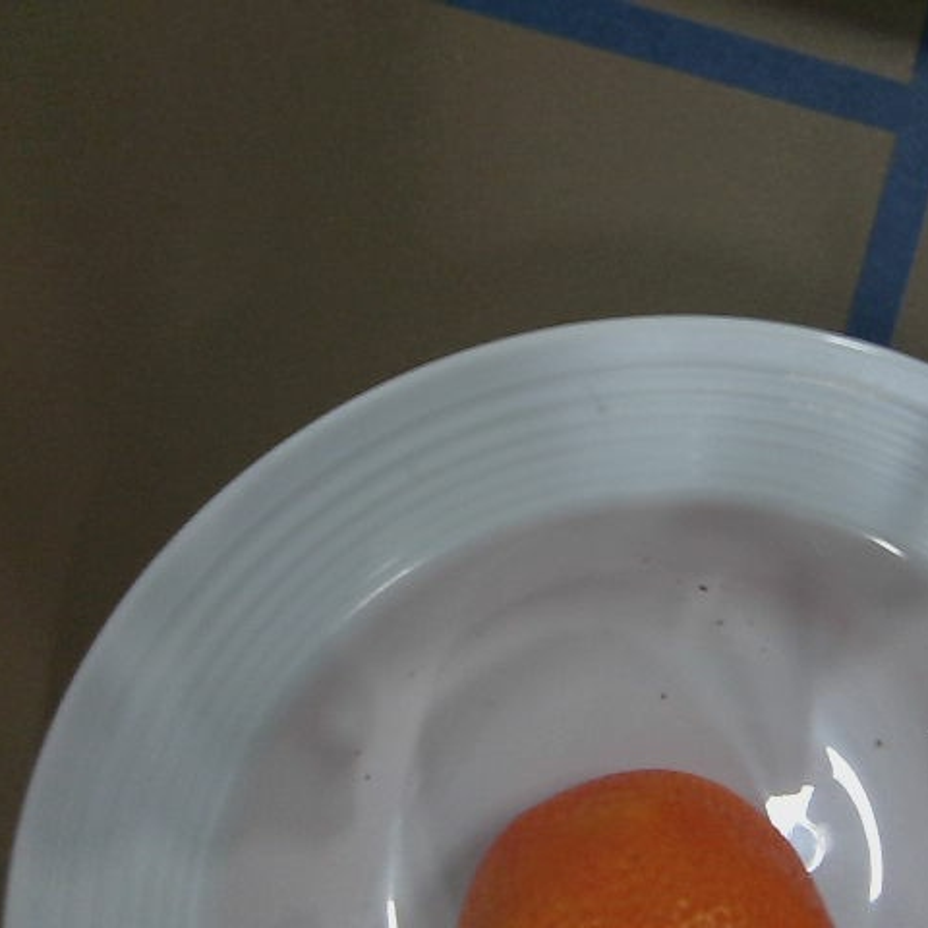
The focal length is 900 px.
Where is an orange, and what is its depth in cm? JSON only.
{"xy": [640, 849], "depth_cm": 14.1}
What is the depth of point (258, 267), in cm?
17.1
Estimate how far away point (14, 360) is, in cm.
16.9
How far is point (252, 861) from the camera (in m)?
0.154
